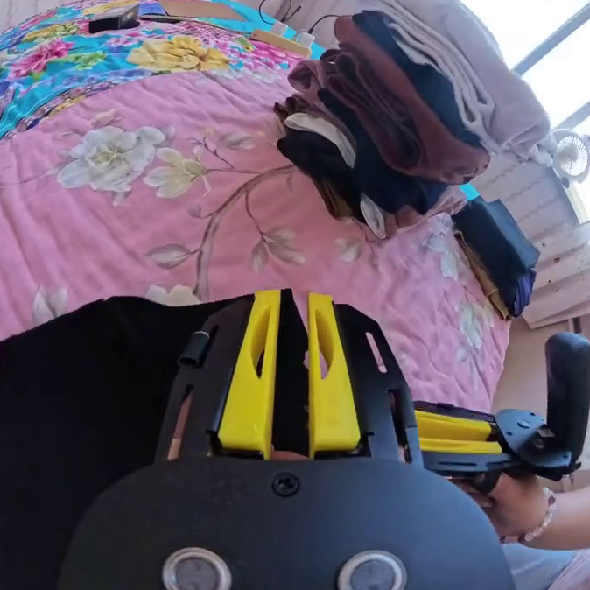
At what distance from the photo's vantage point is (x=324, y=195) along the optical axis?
0.367 meters

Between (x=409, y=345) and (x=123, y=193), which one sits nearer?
(x=123, y=193)

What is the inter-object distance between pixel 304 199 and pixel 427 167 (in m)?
0.184

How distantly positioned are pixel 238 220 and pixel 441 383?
0.388 meters

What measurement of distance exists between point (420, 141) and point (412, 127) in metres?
0.021

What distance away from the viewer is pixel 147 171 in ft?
0.822

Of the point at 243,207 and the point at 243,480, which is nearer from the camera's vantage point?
the point at 243,480

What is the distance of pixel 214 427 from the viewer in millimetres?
63

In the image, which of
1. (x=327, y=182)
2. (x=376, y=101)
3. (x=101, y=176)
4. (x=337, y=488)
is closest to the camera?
(x=337, y=488)

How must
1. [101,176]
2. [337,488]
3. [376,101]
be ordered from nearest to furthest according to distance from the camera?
[337,488] → [101,176] → [376,101]

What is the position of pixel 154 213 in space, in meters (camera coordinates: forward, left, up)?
(0.242, 0.158, 0.091)

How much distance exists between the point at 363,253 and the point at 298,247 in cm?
11.2

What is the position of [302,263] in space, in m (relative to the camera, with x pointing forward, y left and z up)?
(0.310, -0.009, 0.039)

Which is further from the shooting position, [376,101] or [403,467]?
[376,101]

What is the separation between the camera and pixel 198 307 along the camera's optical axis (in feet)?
0.757

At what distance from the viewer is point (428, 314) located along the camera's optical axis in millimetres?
379

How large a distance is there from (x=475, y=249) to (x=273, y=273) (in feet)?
1.774

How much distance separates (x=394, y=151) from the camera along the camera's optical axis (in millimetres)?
292

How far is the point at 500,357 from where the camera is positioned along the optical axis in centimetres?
46.5

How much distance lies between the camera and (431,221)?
49.7 cm

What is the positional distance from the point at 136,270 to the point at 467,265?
0.652 m

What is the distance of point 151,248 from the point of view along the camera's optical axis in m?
0.233

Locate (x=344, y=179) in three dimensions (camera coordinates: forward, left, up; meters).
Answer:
(0.356, -0.077, 0.181)
